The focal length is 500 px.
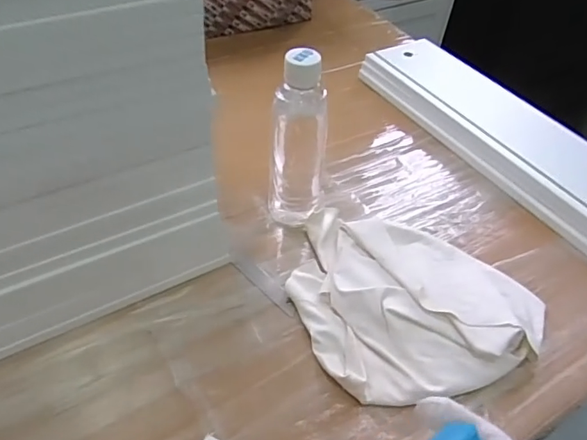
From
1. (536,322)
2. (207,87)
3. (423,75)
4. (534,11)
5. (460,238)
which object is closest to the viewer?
(207,87)

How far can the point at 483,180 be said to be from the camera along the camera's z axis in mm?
631

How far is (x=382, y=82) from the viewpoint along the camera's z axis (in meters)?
0.749

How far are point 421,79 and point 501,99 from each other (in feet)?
0.374

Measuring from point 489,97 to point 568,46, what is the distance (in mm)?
757

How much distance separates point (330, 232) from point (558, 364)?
252 mm

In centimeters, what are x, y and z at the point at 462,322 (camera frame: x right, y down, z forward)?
(15.1, 9.1, 44.4)

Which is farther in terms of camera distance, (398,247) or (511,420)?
(398,247)

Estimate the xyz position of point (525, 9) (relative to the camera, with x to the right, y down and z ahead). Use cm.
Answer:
(59.8, -54.3, 131.7)

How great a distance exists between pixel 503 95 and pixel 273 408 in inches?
20.76

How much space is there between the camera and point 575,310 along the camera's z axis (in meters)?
0.502

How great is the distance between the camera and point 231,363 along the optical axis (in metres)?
0.447

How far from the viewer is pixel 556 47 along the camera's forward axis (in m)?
1.296

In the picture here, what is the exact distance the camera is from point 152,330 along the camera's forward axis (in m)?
0.463

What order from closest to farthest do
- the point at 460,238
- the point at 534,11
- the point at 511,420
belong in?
1. the point at 511,420
2. the point at 460,238
3. the point at 534,11

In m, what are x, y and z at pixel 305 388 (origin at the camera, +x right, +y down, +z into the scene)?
(0.011, 0.147, 0.432)

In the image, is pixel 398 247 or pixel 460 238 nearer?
pixel 398 247

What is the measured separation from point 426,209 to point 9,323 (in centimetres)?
44.7

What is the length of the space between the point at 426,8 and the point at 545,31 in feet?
1.006

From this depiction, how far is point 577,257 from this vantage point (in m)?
0.546

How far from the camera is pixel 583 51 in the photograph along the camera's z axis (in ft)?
4.057

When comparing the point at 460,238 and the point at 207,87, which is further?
the point at 460,238

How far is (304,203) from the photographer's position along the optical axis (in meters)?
0.534
